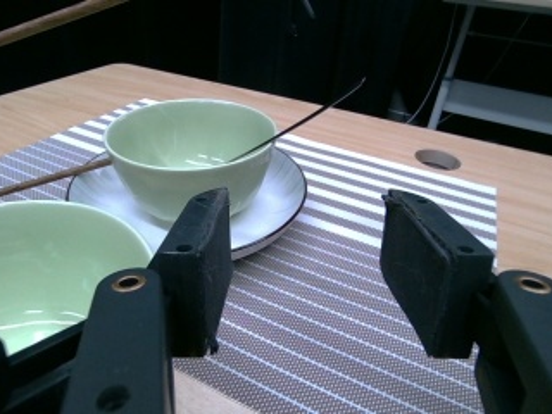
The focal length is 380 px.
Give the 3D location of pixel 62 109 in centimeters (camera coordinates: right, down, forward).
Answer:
(-26.8, -12.3, 47.0)

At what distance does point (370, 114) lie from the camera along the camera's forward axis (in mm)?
2076

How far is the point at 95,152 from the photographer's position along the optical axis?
38.4 centimetres

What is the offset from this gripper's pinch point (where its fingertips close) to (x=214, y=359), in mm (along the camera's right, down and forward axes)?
(-42, 76, 91)

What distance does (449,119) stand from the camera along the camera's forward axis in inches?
78.61

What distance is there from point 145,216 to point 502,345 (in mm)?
266

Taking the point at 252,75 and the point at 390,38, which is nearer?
the point at 252,75

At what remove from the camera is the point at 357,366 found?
0.668 ft

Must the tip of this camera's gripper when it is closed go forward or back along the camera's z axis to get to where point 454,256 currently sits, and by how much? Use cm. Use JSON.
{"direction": "back", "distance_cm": 4.1}

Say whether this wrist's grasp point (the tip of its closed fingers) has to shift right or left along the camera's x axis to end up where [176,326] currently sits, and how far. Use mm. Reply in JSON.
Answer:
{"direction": "left", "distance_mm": 29}

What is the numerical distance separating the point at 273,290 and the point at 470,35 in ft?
6.019

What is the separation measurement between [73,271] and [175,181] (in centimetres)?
7.7

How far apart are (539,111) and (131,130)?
5.747 feet

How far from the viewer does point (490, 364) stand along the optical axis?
0.224 feet

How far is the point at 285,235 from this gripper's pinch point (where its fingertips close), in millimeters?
180

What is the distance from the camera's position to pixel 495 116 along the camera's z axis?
1.601 m

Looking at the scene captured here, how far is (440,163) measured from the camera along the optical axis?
41.0 centimetres

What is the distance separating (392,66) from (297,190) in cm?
183.9

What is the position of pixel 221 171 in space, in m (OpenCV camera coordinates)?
(-0.033, -0.021, 0.228)

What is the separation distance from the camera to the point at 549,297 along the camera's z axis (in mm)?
64

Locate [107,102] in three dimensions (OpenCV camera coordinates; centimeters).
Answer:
(-22.3, -13.9, 49.6)

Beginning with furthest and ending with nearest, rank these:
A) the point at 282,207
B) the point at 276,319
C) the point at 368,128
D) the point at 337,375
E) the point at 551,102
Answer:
1. the point at 551,102
2. the point at 368,128
3. the point at 282,207
4. the point at 276,319
5. the point at 337,375

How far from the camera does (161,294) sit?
0.218ft

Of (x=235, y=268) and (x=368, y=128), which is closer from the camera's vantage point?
(x=235, y=268)

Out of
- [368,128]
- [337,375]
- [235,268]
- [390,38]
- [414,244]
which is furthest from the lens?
[390,38]

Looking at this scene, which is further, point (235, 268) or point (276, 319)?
point (235, 268)

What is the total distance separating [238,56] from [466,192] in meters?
1.367
